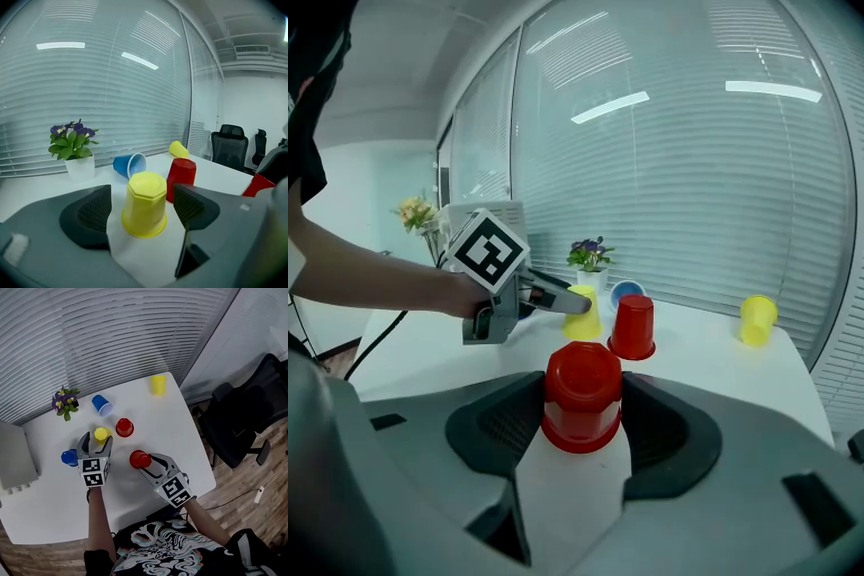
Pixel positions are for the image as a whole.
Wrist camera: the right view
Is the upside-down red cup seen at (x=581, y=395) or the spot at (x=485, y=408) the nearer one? The closer one is the spot at (x=485, y=408).
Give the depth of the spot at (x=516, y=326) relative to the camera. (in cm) It's about 31.9 cm away.
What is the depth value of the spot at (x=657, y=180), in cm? Estimated at 34.0 cm.
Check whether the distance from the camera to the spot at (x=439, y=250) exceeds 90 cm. no
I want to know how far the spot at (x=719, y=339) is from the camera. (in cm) It's about 22.9 cm away.
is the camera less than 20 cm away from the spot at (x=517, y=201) no
